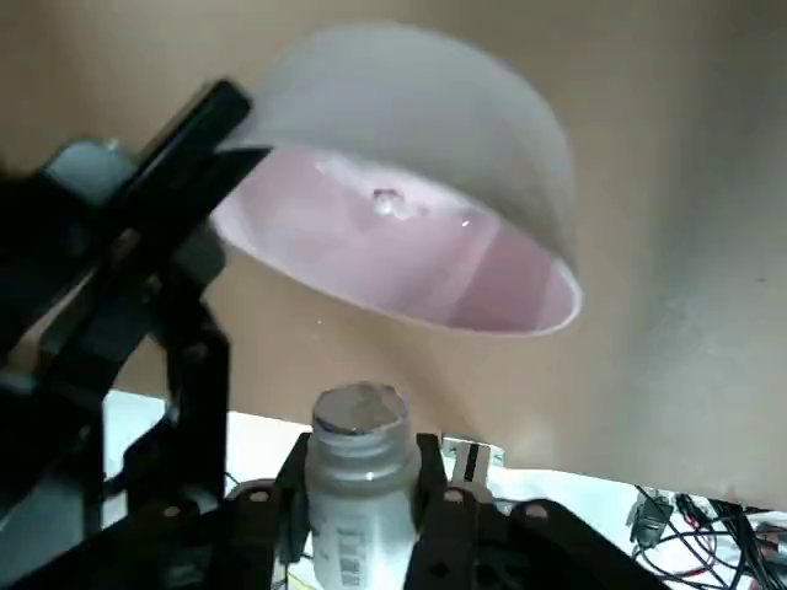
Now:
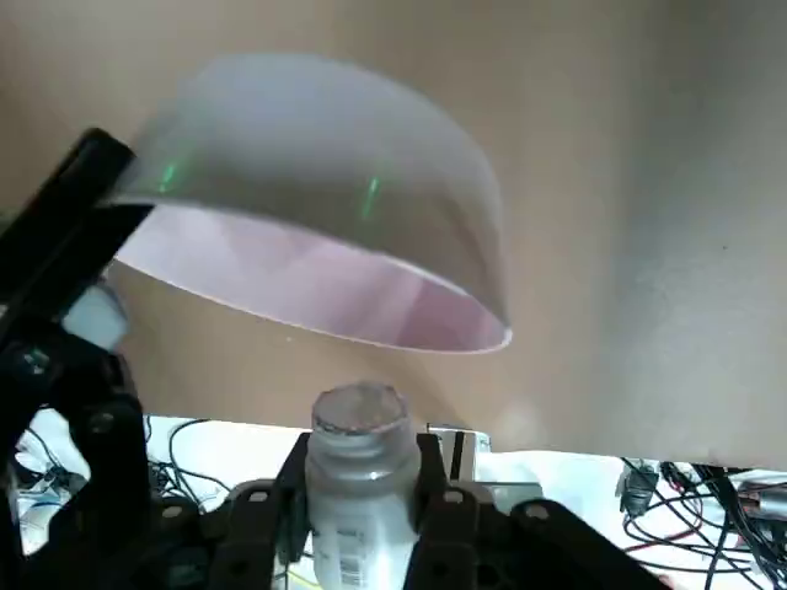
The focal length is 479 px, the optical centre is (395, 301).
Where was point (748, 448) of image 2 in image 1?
[769, 487]
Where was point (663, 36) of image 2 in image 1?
[713, 66]
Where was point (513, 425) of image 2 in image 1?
[528, 442]
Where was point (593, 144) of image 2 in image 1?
[633, 167]
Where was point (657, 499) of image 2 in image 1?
[670, 532]
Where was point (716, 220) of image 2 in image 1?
[752, 252]
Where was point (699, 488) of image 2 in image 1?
[714, 525]
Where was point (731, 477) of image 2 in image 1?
[749, 516]
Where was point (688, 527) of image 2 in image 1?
[700, 564]
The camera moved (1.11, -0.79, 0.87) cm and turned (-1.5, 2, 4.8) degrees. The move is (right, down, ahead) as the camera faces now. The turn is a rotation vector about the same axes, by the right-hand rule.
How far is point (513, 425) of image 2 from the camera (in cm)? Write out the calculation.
Match in image 1: (528, 442)
Lens distortion: small
With the camera's turn undone = (528, 442) rotated by (1.5, -2, -4.8) degrees = (520, 417)
Parallax in y = 417 - 425 = -8 px, too small to triangulate
Estimated depth ~ 58.0 cm
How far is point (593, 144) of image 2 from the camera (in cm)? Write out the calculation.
Match in image 1: (633, 167)
Lens distortion: small
With the camera's turn undone = (633, 167) rotated by (1.5, -2, -4.8) degrees = (602, 137)
Parallax in x = 602 - 593 = 9 px, too small to triangulate
Estimated depth ~ 35.7 cm
